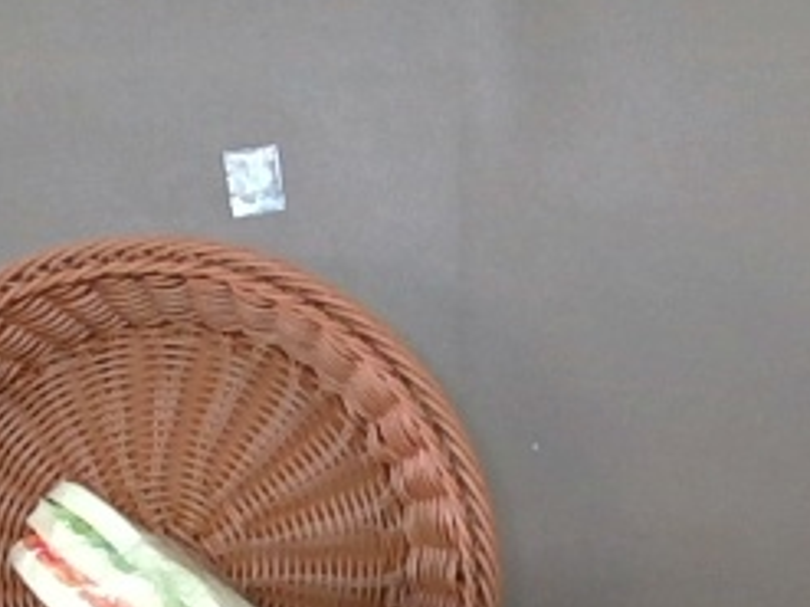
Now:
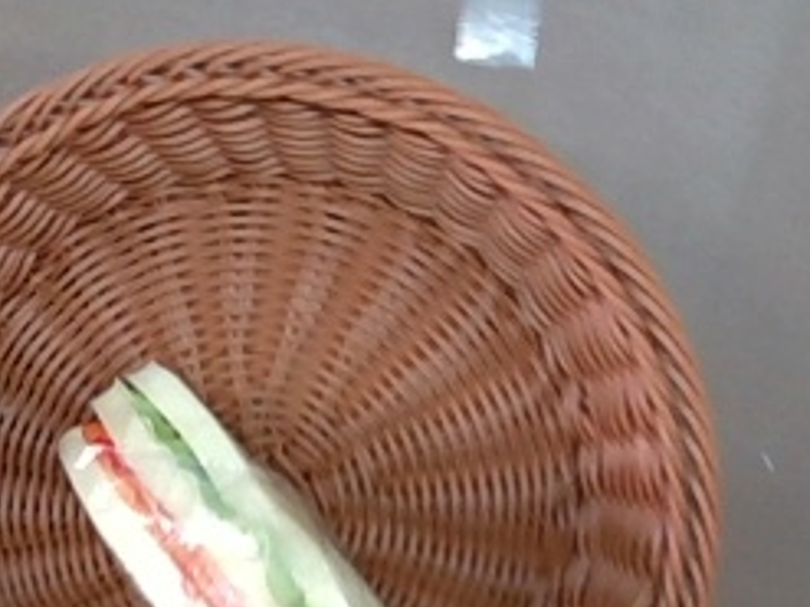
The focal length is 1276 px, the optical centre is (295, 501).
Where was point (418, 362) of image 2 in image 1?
[255, 436]
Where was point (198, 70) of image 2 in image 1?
[42, 270]
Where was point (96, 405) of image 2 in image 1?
[30, 521]
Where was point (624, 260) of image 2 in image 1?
[367, 328]
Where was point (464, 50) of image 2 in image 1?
[235, 209]
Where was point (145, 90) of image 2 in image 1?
[9, 292]
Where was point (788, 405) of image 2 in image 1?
[537, 401]
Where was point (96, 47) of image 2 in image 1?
out of view
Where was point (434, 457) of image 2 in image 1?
[286, 501]
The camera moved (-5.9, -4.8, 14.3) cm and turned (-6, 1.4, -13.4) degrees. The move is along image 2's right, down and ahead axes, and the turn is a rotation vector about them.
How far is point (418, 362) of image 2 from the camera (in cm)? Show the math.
Same point in image 1: (255, 436)
Lens distortion: small
With the camera's turn undone = (255, 436) rotated by (6, -1.4, 13.4) degrees = (255, 291)
Shift in x = 255 − 418 = -163 px
Pixels from centre = 255 − 295 = -40 px
Depth = (focal length × move right − pixels from centre × move ahead) / shift = (1276 × (-5.9) − (-40) × 14.3) / (-163) = (-7528.4 − (-572)) / (-163) = -6956.4 / (-163) = 42.7 cm
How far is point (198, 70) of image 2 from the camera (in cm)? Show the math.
Same point in image 1: (42, 270)
Lens distortion: small
With the camera's turn undone = (42, 270) rotated by (6, -1.4, 13.4) degrees = (81, 70)
Shift in x = 81 − 198 = -117 px
Pixels from centre = 81 − 295 = -214 px
Depth = (focal length × move right − pixels from centre × move ahead) / shift = (1276 × (-5.9) − (-214) × 14.3) / (-117) = (-7528.4 − (-3060.2)) / (-117) = -4468.2 / (-117) = 38.2 cm
